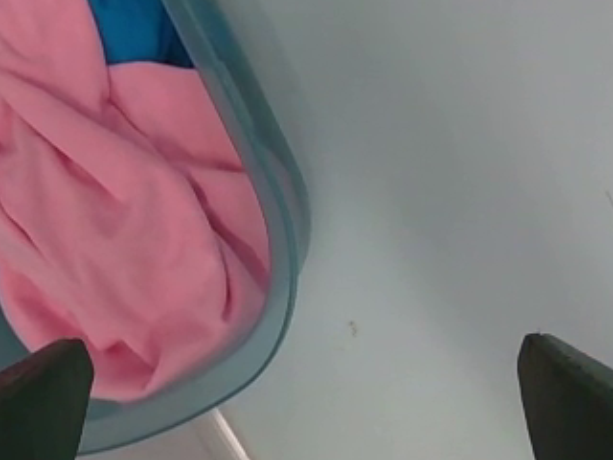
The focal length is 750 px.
The range from the camera to the pink t-shirt at 54,125 is 33.3 centimetres.
Measured from the camera, the point at 163,150 sits behind the point at 567,60 by 4.8 centimetres.
The estimated depth of the point at 156,282 from the camera is 34.9 centimetres.
